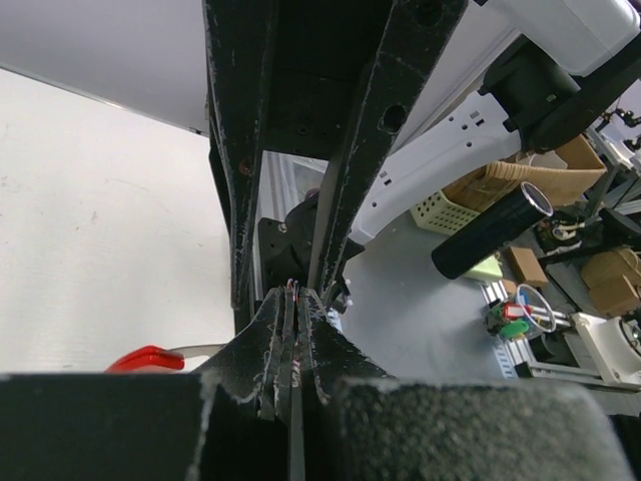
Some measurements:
So is the surface at (7,87) further from the camera than 70 cm, would you say?
no

Find the depth of the surface at (107,33). (Unit: cm)
about 54.6 cm

Under 18 cm from the camera, the surface at (513,80)?
no

